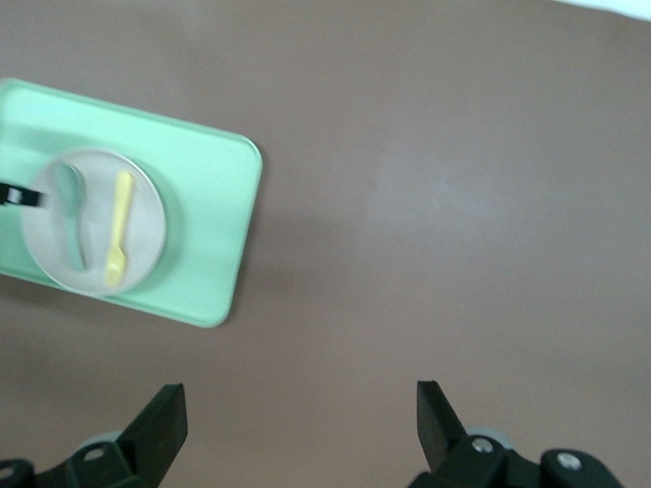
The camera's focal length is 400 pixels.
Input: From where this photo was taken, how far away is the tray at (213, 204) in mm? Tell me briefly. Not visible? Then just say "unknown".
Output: Maybe 532 millimeters.
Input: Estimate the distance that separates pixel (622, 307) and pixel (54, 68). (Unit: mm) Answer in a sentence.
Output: I'd say 828 millimeters.
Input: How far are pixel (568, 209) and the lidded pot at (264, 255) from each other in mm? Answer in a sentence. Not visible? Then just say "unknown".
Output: unknown
